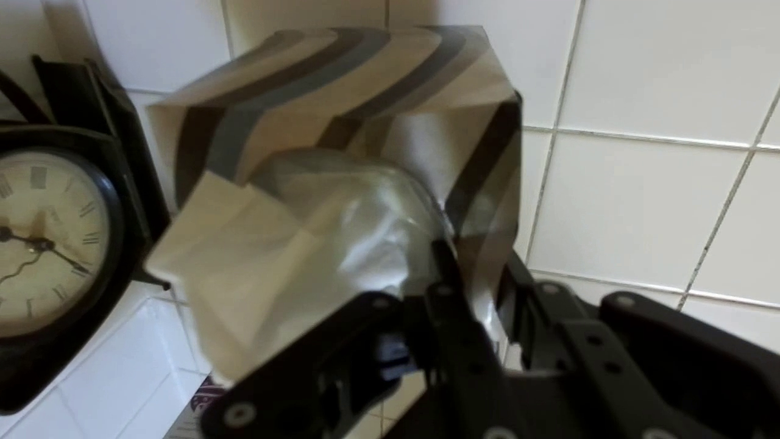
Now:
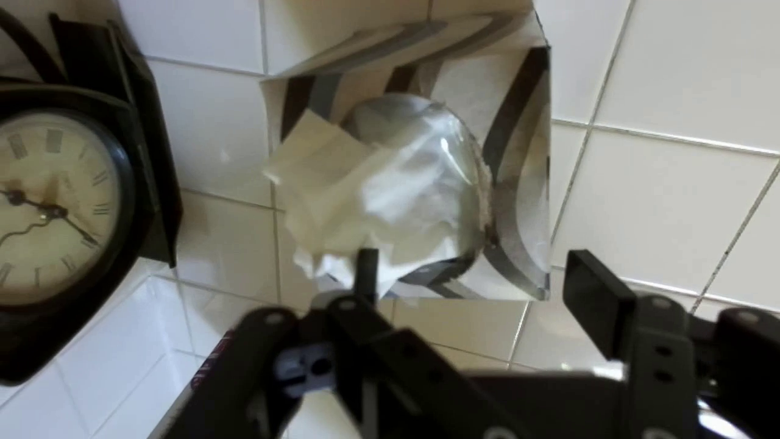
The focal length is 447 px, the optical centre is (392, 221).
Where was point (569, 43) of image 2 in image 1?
[525, 50]
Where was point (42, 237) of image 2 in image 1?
[31, 270]
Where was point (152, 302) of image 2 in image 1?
[153, 323]
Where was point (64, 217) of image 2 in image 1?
[52, 249]
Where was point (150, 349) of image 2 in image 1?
[154, 369]
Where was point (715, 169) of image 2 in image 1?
[684, 165]
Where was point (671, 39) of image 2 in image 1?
[625, 40]
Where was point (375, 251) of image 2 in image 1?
moved
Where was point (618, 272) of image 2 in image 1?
[598, 273]
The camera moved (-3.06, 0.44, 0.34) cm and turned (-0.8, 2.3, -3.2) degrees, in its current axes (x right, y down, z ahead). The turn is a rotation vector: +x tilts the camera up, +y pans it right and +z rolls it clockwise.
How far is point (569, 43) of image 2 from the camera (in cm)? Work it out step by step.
Match in image 1: (525, 50)
Lens distortion: small
Without the rotation = (525, 50) rotated by (0.8, -2.3, 3.2) degrees = (516, 52)
Parallax in x = 516 - 569 = -53 px
Pixels from centre = 516 - 392 = 124 px
Depth = (focal length · move right - pixels from centre · move ahead) / parallax = (447 · (-3.06) - 124 · 0.34) / (-53) = (-1367.82 - 42.16) / (-53) = -1409.98 / (-53) = 26.6 cm
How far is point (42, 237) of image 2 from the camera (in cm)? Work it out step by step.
Match in image 1: (31, 270)
Lens distortion: small
Without the rotation = (31, 270) rotated by (0.8, -2.3, 3.2) degrees = (-1, 244)
Parallax in x = -1 - 42 = -43 px
Pixels from centre = -1 - 392 = -393 px
Depth = (focal length · move right - pixels from centre · move ahead) / parallax = (447 · (-3.06) - (-393) · 0.34) / (-43) = (-1367.82 - (-133.62)) / (-43) = -1234.2 / (-43) = 28.7 cm
